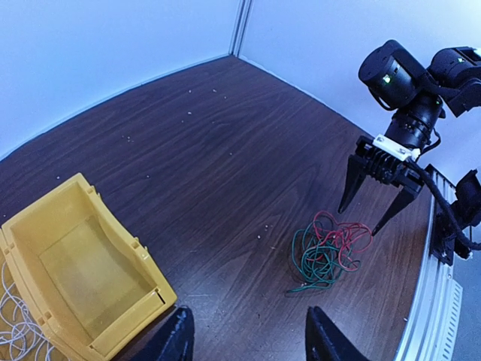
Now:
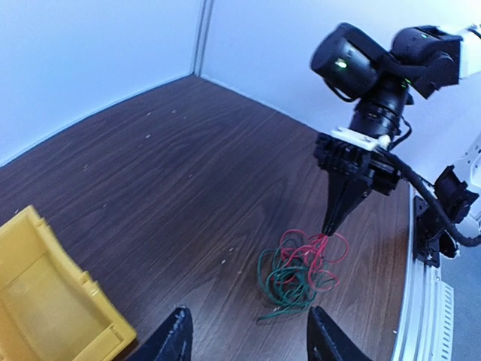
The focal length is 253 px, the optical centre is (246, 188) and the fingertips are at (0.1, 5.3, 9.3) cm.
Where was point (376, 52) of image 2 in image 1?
[417, 71]
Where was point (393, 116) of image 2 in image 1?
[425, 128]
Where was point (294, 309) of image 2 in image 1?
[319, 285]
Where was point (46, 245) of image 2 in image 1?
[97, 210]
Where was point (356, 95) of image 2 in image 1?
[396, 106]
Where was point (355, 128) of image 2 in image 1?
[392, 137]
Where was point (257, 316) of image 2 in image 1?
[286, 289]
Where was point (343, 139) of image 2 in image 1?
[383, 149]
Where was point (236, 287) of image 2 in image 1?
[269, 261]
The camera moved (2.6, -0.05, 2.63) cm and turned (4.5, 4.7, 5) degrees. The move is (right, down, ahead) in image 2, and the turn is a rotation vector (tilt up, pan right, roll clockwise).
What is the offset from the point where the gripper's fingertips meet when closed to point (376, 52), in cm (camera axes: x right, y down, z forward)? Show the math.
Same point in image 1: (417, 71)
Lens distortion: too large to triangulate
Depth by eye ≈ 21.2 cm
Right of the camera ≈ 13.3 cm
Down from the camera ≈ -14.0 cm
From the fingertips = (right, down, depth) - fingertips = (13.3, -14.0, 21.2) - (0.1, 5.3, 9.3) = (13.2, -19.3, 11.9) cm
Would closing now pinch that exact spot? no
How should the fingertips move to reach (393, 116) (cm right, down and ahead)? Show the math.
Same point in image 1: (425, 128)
Lens distortion: too large to triangulate
Depth by eye ≈ 23.9 cm
Right of the camera ≈ 16.1 cm
Down from the camera ≈ -7.9 cm
From the fingertips = (right, down, depth) - fingertips = (16.1, -7.9, 23.9) - (0.1, 5.3, 9.3) = (16.0, -13.2, 14.6) cm
Would closing now pinch that exact spot? no
